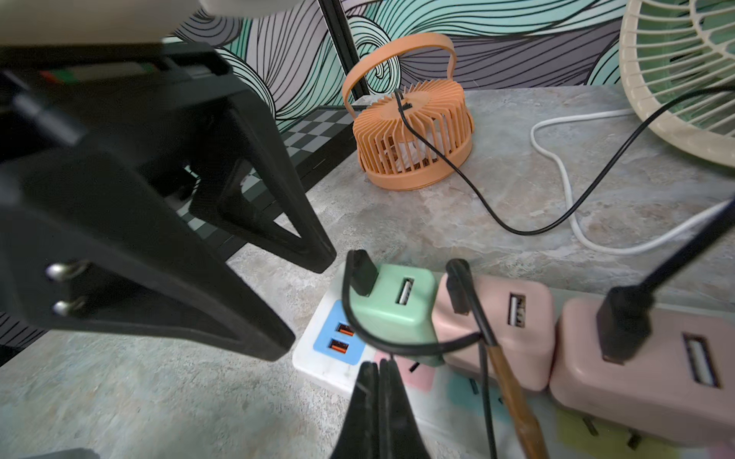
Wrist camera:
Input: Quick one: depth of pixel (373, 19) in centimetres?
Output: about 50.9 centimeters
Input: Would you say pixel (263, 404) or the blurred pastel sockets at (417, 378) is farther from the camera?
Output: pixel (263, 404)
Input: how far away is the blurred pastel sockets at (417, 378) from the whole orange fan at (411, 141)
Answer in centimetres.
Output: about 21.4 centimeters
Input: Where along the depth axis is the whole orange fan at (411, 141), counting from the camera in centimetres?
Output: about 27.6 centimeters
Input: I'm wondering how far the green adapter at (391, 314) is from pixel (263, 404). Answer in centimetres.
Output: about 14.6 centimeters
